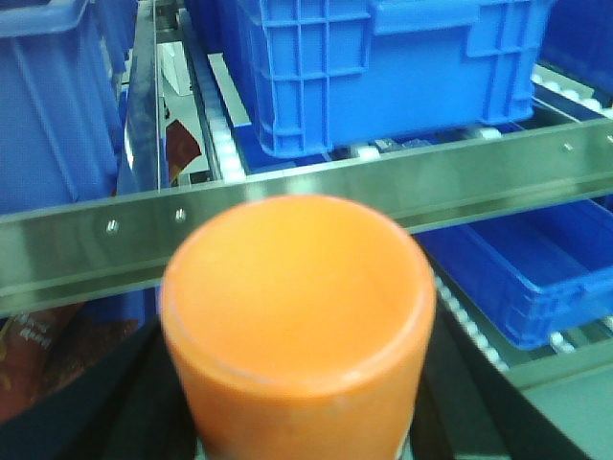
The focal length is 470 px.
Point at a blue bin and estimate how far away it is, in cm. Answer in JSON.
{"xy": [534, 268], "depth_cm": 98.6}
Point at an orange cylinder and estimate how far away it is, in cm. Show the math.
Position in the image: (299, 297)
Opposite edges: (164, 327), (430, 327)
Apparent size = 430 - 164 = 266 px
Real size ≈ 4.3 cm
Depth = focal length × real size / apparent size = 470 × 4.3 / 266 = 7.6 cm
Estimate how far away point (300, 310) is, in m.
0.077
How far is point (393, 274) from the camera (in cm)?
8.2
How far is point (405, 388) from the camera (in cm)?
7.8
